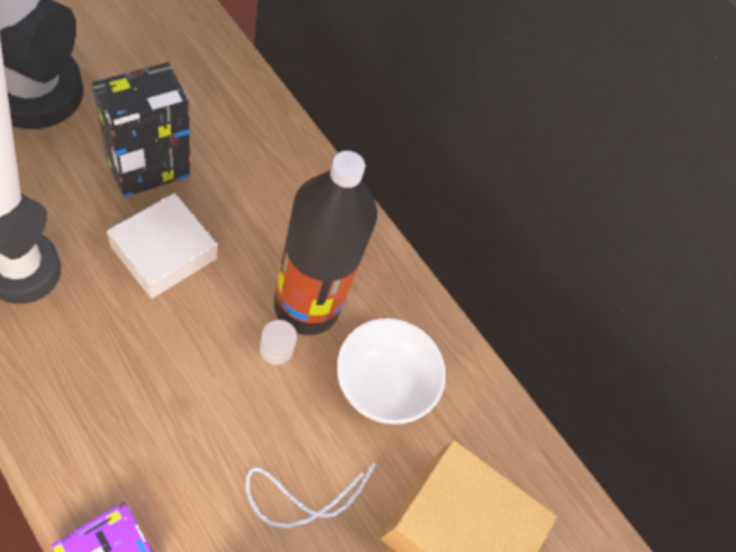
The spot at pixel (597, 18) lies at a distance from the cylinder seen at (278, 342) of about 0.524m.
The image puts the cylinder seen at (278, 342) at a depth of 0.891m.
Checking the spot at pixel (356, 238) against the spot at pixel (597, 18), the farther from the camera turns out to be the spot at pixel (597, 18).
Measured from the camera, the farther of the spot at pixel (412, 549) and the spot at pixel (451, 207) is the spot at pixel (451, 207).
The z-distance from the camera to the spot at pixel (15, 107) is 0.976m.
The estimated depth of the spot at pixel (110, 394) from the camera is 0.864m.
